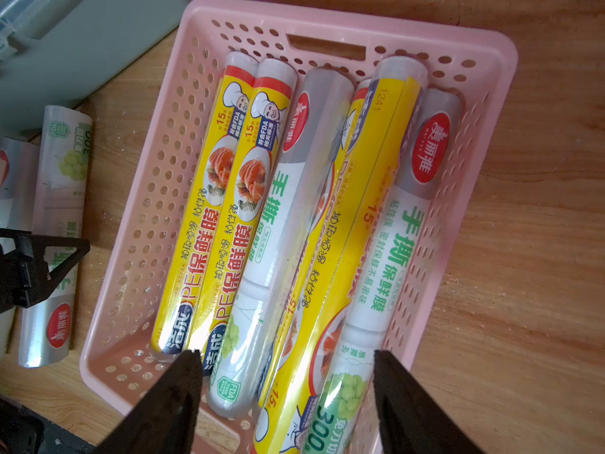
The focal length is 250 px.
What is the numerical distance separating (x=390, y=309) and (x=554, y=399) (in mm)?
150

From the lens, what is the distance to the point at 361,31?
0.595ft

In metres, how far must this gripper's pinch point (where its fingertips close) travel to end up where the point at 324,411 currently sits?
0.145

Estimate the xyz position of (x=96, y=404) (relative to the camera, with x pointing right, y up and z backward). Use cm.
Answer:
(-27.5, -22.0, -33.0)

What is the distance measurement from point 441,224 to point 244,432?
0.226 metres

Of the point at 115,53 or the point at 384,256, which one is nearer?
the point at 384,256

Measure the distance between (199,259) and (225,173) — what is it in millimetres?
87

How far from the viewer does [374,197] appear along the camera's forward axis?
0.181 meters

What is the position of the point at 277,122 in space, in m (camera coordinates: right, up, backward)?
(-0.025, 0.095, -0.246)

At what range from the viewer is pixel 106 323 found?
237 mm

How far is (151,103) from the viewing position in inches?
12.85

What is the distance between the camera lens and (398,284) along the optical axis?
0.204 meters

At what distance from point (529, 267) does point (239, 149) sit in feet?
0.895

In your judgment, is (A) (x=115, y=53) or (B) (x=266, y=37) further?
(A) (x=115, y=53)

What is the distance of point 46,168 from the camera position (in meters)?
0.317

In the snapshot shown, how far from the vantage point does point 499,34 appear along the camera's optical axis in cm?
16.0

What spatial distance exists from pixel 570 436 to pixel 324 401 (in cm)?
19.4

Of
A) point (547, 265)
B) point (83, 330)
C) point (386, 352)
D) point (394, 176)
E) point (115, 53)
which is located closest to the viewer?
point (386, 352)

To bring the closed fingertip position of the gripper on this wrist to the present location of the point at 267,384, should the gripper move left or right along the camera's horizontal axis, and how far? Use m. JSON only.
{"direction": "left", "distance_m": 0.028}

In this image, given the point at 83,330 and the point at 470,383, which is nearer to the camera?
the point at 470,383

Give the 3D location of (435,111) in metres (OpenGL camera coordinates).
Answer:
(0.101, 0.083, -0.198)

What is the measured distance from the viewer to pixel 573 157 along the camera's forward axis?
218 millimetres

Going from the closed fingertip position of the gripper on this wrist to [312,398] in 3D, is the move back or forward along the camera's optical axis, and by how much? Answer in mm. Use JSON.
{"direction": "forward", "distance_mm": 93}

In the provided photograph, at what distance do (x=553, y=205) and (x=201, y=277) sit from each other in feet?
1.060

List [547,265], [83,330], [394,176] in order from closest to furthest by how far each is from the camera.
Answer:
[394,176]
[547,265]
[83,330]

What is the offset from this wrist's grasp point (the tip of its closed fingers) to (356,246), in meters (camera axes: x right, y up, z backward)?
(0.041, 0.036, -0.086)

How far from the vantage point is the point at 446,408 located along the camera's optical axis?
23.2cm
